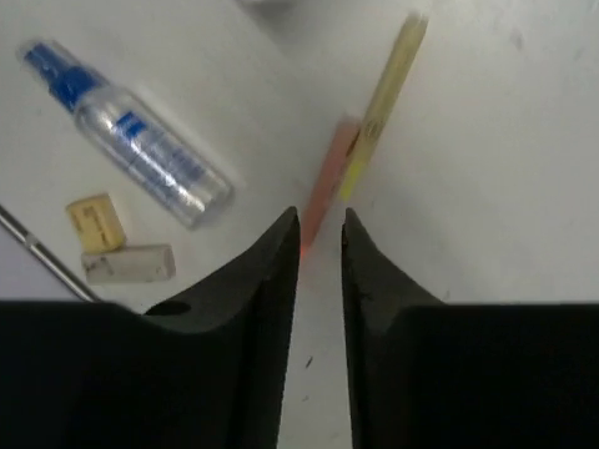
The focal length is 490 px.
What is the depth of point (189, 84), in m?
0.27
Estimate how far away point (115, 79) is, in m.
0.28
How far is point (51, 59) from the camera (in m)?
0.26
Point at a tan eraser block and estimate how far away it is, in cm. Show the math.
Position in the image: (100, 233)
Edges: (86, 198), (107, 251)
Size in the image = sqrt((107 - 86)^2 + (251 - 198)^2) = 57 px
True size: about 3.4 cm
Distance = focal length * true size / size in the image = 490 * 3.4 / 57 = 29.2 cm
